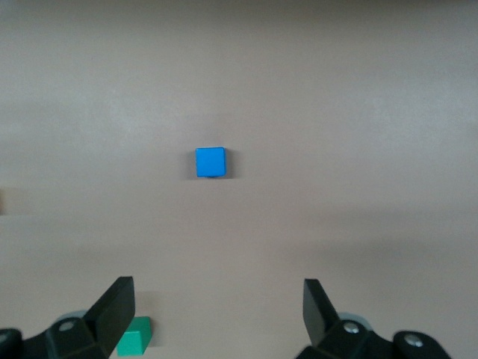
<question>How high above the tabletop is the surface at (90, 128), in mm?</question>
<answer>Its height is 0 mm.</answer>
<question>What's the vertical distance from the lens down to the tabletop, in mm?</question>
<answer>It's 543 mm up.</answer>
